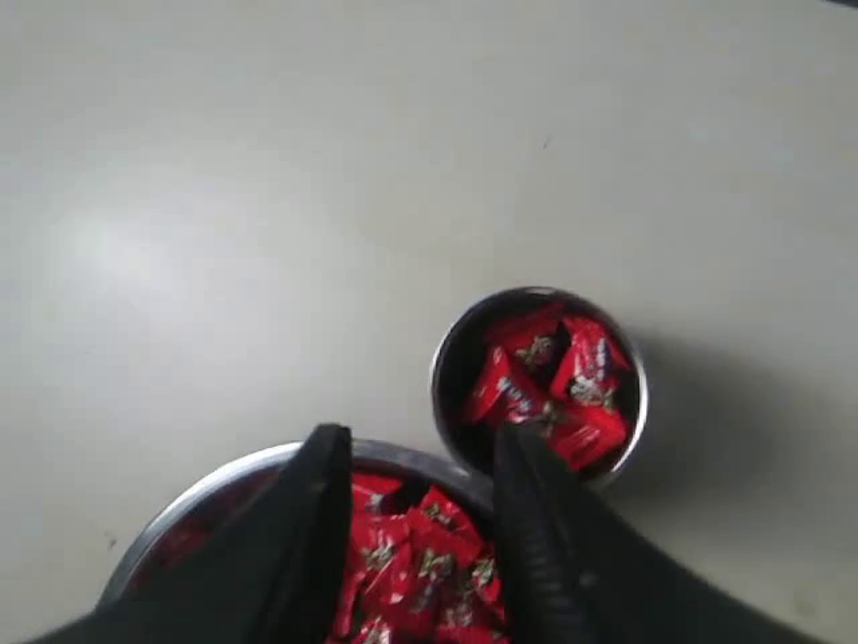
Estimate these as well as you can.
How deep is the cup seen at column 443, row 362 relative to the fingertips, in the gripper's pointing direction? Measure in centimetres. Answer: Approx. 8.8 cm
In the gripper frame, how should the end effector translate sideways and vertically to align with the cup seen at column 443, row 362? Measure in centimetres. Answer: 0.7 cm to the right, 2.2 cm down
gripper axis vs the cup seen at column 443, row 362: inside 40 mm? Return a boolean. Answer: True
